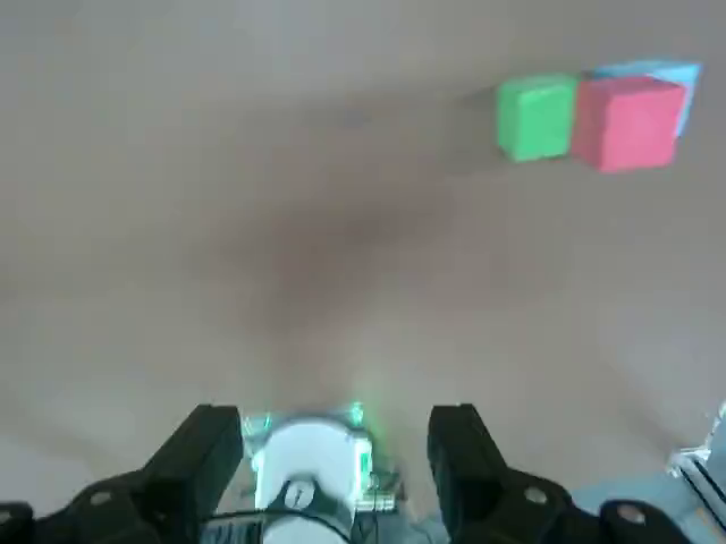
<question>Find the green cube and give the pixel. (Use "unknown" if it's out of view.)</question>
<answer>(535, 116)</answer>
